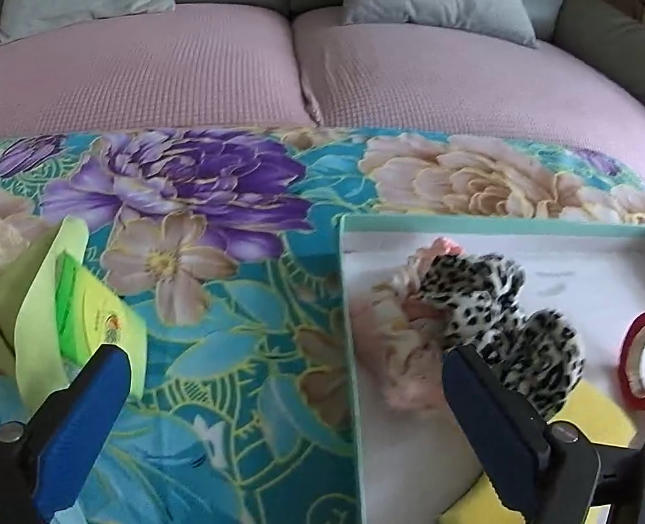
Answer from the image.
- depth of the spot at x=333, y=294: 8.8 inches
- depth of the leopard scrunchie at x=512, y=318: 6.6 inches
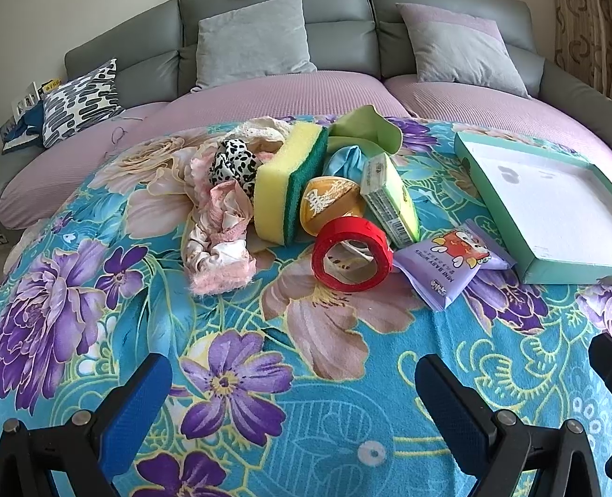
- depth of the lime cloth at x=364, y=129: 9.8 inches
- depth of the red tape roll at x=352, y=254: 8.9 inches
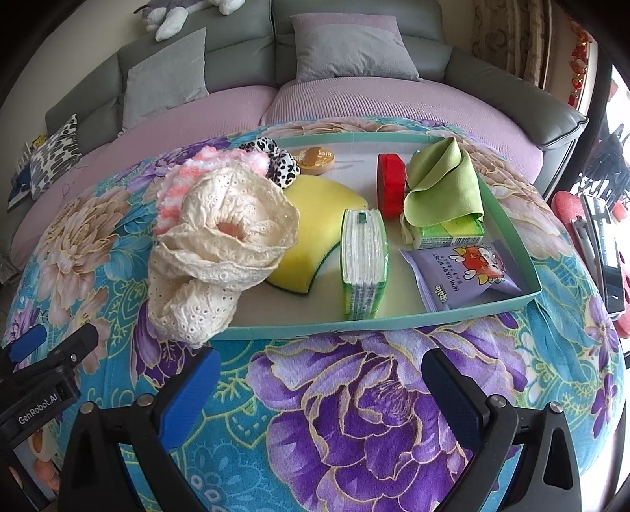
- depth of the pink knit at x=185, y=173: 6.3 inches
- depth of the spot at x=170, y=200: 6.3 inches
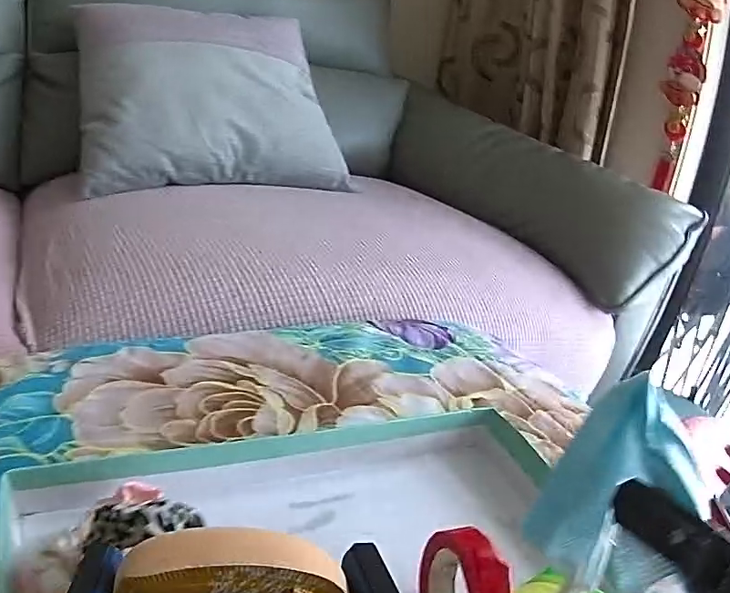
- depth of the white teal-rimmed tray at x=495, y=440: 13.6 inches
- depth of the spot at x=231, y=520: 9.9 inches
